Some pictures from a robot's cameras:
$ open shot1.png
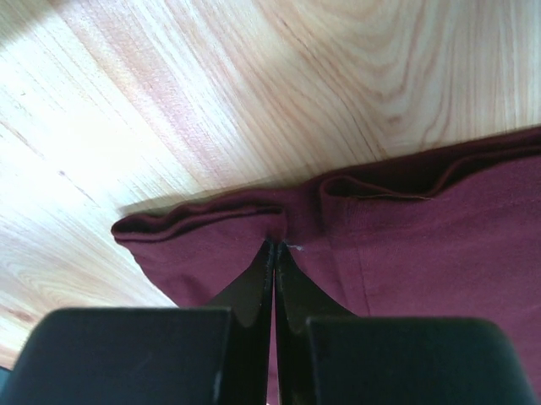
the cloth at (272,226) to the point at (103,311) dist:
10 cm
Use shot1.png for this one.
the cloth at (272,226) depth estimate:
13 cm
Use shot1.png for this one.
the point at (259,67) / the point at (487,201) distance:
9 cm
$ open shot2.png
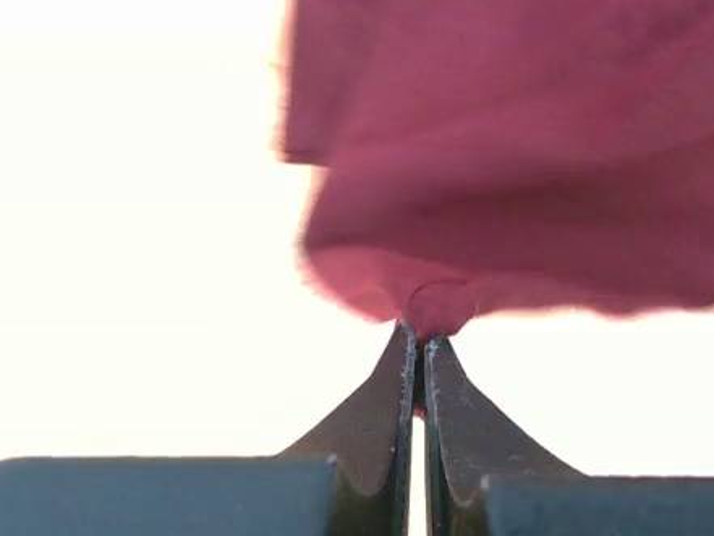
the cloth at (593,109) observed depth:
27 cm
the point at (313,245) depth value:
32 cm
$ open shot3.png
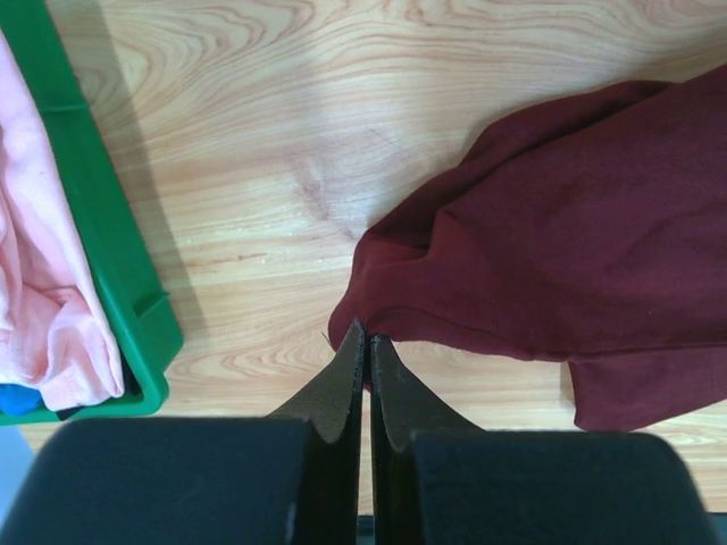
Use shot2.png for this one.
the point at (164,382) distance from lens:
34 cm
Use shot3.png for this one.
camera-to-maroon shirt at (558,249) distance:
25 cm
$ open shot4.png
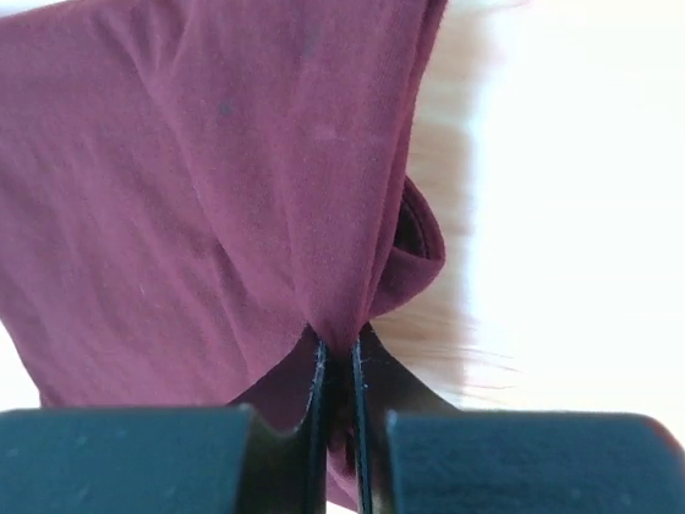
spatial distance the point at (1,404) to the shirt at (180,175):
22 cm
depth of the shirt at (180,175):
21 cm
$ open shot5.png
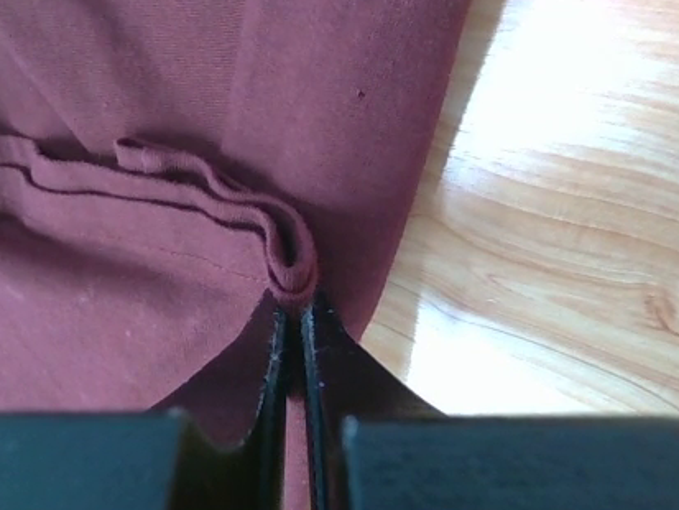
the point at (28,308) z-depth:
22 cm
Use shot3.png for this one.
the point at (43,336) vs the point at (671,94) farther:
the point at (43,336)
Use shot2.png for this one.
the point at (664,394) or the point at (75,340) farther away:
the point at (75,340)
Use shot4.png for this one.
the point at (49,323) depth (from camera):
27 cm
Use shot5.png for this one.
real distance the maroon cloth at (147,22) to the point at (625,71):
12 cm
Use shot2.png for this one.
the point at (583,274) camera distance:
29 cm
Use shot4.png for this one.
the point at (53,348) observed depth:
28 cm
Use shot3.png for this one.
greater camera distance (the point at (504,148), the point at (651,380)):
the point at (651,380)
